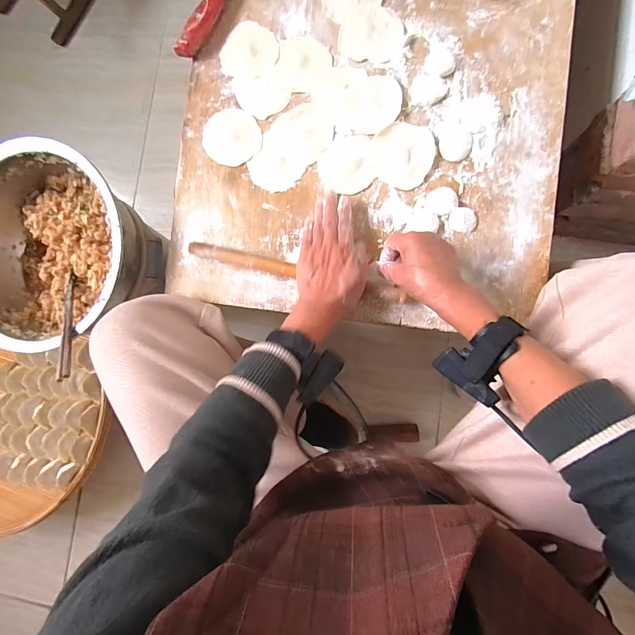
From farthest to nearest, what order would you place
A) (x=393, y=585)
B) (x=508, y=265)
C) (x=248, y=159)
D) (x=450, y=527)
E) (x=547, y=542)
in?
(x=248, y=159)
(x=508, y=265)
(x=547, y=542)
(x=450, y=527)
(x=393, y=585)

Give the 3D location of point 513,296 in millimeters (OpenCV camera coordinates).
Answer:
(255, -28, 460)

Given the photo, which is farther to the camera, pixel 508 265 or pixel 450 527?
pixel 508 265

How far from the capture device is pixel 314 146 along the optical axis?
0.50 metres

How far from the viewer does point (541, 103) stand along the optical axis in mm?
466

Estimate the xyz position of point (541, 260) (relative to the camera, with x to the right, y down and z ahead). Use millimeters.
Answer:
(291, -74, 459)

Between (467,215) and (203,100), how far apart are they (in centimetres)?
41.5

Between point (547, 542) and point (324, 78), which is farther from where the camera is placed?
point (324, 78)

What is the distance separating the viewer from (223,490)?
0.28 m

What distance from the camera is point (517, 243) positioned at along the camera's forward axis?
1.515ft

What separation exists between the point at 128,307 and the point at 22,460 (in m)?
0.56

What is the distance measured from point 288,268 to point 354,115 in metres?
0.23

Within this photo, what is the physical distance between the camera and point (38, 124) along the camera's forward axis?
3.182 feet

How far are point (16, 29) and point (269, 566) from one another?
55.53 inches

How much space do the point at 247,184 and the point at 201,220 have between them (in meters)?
0.09

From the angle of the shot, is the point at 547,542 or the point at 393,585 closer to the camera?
the point at 393,585

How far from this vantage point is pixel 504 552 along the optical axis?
0.761 ft

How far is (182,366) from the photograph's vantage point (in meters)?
0.43

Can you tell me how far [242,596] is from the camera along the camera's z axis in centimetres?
18.9

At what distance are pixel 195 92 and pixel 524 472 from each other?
0.65m

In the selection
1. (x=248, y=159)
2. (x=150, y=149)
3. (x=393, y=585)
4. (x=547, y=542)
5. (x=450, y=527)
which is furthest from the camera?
(x=150, y=149)

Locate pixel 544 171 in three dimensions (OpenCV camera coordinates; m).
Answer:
(0.297, -0.191, 0.463)

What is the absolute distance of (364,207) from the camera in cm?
48.7
